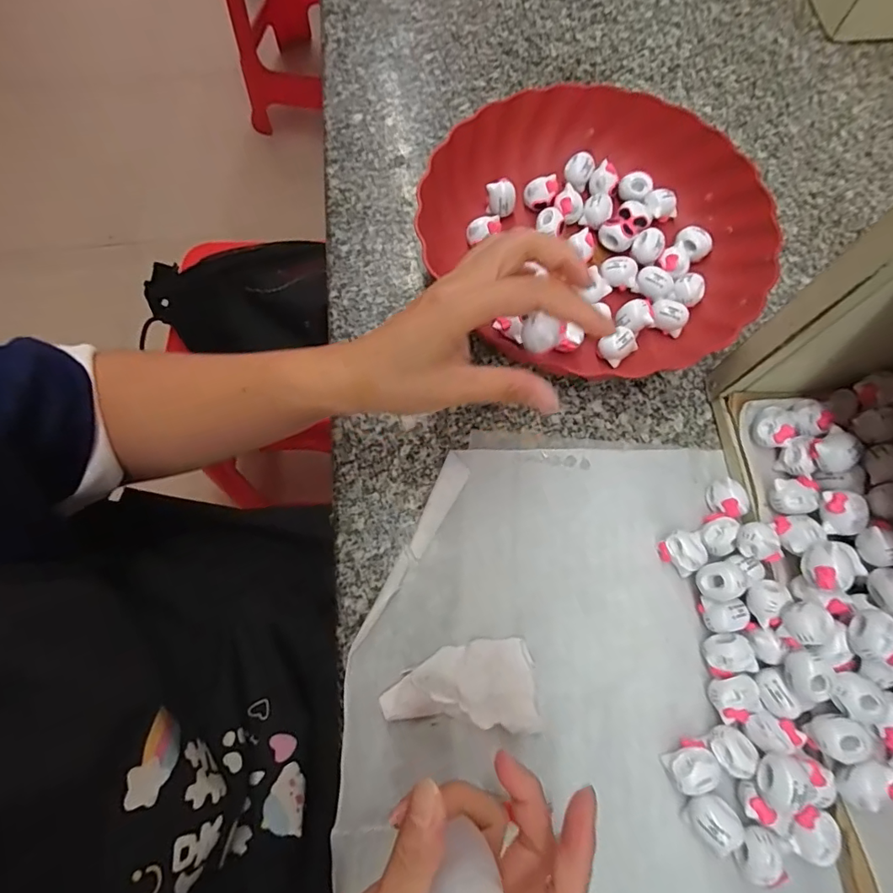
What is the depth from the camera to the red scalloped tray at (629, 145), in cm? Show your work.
Opposite edges: (415, 231), (781, 231)
Actual size parallel to the image plane ≈ 26.8 cm
Size in the image = 781 - 415 = 366 px
Focal length ≈ 490 px
Distance = focal length · actual size / size in the image = 490 · 26.8 / 366 = 35.9 cm
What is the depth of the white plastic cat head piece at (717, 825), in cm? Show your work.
Opposite edges: (690, 798), (739, 849)
Actual size parallel to the image plane ≈ 3.6 cm
Size in the image = √((739 - 690)² + (849 - 798)²) = 71 px
Distance = focal length · actual size / size in the image = 490 · 3.6 / 71 = 24.8 cm
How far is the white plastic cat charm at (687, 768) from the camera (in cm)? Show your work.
Opposite edges: (681, 740), (714, 790)
Actual size parallel to the image plane ≈ 3.2 cm
Size in the image = √((714 - 681)² + (790 - 740)²) = 60 px
Distance = focal length · actual size / size in the image = 490 · 3.2 / 60 = 26.1 cm
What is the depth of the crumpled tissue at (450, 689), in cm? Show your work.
Opposite edges: (378, 698), (535, 697)
Actual size parallel to the image plane ≈ 8.8 cm
Size in the image = √((535 - 378)² + (698 - 697)²) = 157 px
Distance = focal length · actual size / size in the image = 490 · 8.8 / 157 = 27.5 cm
